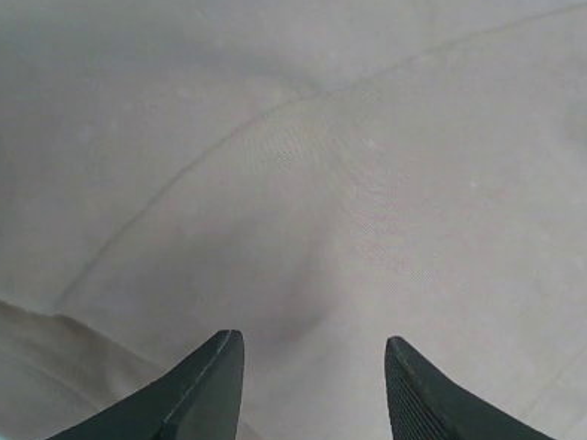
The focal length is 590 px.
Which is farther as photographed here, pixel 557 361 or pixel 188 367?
pixel 557 361

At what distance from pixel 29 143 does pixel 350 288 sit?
0.096m

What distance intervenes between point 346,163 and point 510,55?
0.056 m

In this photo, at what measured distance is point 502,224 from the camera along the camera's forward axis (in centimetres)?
18.5

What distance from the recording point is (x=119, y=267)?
15.8cm

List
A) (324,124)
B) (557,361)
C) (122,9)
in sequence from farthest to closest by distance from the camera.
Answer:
(557,361) > (324,124) > (122,9)

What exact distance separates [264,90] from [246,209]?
0.032 metres

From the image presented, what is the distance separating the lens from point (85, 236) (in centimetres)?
15.3

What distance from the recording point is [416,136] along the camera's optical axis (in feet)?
0.551

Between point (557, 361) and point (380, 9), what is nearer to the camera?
point (380, 9)

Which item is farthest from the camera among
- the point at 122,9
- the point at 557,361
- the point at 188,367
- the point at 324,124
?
the point at 557,361

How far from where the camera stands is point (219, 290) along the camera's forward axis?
167 millimetres

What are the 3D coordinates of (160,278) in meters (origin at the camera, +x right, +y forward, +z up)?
(-0.037, 0.161, -0.016)

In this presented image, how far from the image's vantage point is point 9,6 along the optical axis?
0.435 feet

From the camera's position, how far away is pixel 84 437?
8.0 cm

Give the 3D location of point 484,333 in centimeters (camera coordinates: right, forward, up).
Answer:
(6.7, 19.8, -3.9)

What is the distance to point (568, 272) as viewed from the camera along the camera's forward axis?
199mm

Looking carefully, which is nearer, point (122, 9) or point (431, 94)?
point (122, 9)

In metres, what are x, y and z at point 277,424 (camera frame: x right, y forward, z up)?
(-0.005, 0.188, -0.067)

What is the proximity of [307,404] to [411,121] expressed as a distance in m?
0.095

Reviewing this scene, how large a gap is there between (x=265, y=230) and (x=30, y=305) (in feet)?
0.213

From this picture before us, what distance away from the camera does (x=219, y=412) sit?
11.6 cm

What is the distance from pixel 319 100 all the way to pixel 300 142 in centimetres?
1.2
